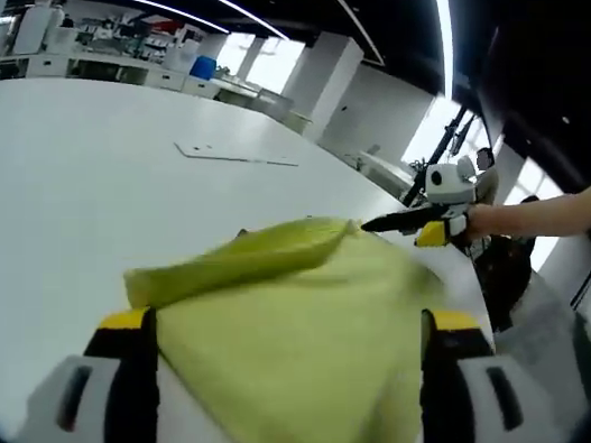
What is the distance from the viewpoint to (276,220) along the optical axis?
286 millimetres

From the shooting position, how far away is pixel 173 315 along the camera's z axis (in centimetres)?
12.0

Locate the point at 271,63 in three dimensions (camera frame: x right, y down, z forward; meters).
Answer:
(-0.562, -3.989, 4.976)

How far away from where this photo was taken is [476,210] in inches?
11.42

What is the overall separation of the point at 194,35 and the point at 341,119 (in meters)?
3.780

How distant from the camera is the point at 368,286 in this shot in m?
0.241

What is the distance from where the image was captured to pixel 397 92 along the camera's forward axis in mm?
4107

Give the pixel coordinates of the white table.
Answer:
(40,185)

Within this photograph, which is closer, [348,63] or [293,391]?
[293,391]

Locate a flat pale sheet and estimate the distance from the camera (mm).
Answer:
(231,155), 398 mm

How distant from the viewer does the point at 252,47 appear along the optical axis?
16.929ft

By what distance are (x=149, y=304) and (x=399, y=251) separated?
1.203ft

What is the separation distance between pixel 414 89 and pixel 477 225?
505.3 centimetres

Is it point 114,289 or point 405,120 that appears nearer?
point 114,289

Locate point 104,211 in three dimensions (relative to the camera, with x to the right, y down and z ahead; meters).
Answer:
(-0.163, -0.007, 0.153)

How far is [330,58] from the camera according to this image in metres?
3.564

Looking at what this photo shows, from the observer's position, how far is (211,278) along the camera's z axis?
15.3 cm

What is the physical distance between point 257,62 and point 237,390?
6.701 meters

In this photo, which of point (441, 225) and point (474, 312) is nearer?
point (441, 225)

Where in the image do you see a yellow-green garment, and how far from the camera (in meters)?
[287, 331], 0.147 meters
